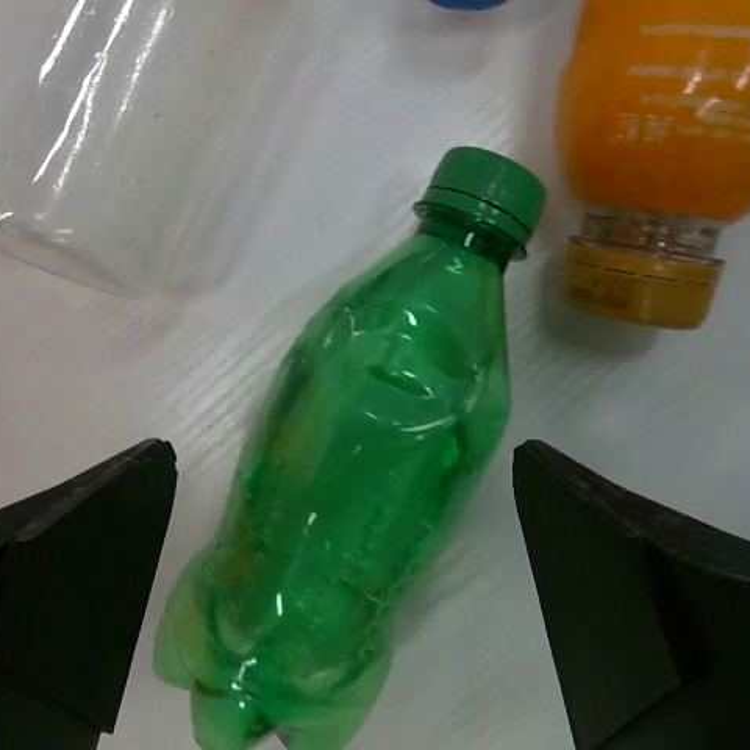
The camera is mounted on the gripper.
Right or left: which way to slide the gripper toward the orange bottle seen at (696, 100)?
Horizontally, the orange bottle seen at (696, 100) is offset from the gripper to the right.

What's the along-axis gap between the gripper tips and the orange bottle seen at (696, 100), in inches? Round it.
The approach depth from the fingertips to the orange bottle seen at (696, 100) is about 2 inches.

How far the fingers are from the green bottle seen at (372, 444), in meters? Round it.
From the end effector fingertips to the green bottle seen at (372, 444) it is 0.01 meters.

